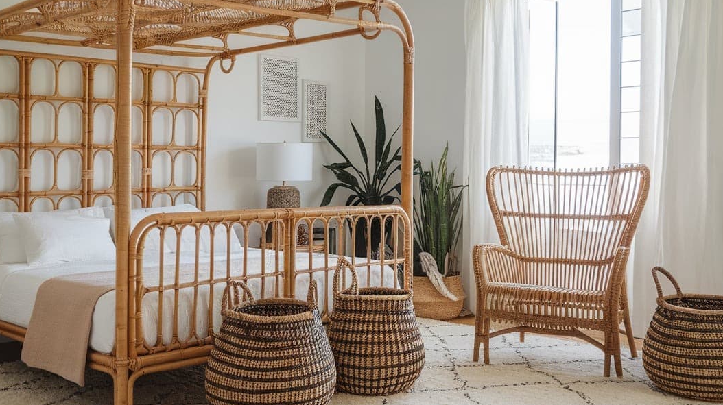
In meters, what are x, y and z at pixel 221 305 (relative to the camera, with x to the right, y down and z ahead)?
(-0.61, 0.45, 3.36)

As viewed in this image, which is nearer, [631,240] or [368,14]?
[631,240]

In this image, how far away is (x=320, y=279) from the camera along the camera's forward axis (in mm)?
3811

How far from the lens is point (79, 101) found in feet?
15.2

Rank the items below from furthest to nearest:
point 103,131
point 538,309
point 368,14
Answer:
1. point 368,14
2. point 103,131
3. point 538,309

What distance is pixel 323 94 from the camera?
240 inches

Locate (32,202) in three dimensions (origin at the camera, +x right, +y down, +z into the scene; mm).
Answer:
(-1951, 0, 4518)

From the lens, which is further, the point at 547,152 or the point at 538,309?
the point at 547,152

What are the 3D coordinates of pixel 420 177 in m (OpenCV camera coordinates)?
(0.44, -0.19, 5.89)

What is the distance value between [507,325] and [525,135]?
1261 mm

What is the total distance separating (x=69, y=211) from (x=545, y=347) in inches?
112

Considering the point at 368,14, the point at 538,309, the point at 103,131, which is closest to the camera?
the point at 538,309

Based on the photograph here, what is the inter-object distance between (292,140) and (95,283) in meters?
2.82

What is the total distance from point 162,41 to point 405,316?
2.29m

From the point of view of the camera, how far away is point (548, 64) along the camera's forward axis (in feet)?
17.5

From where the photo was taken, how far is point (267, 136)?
5728 millimetres

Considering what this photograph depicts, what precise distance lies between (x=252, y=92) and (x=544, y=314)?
2774 mm

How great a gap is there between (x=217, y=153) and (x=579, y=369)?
2.83 meters

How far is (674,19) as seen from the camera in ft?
14.3

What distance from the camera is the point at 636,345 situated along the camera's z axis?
4.62m

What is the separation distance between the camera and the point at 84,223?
4.21 metres

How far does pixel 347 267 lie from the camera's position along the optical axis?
386 centimetres

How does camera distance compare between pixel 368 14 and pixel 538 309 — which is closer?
pixel 538 309
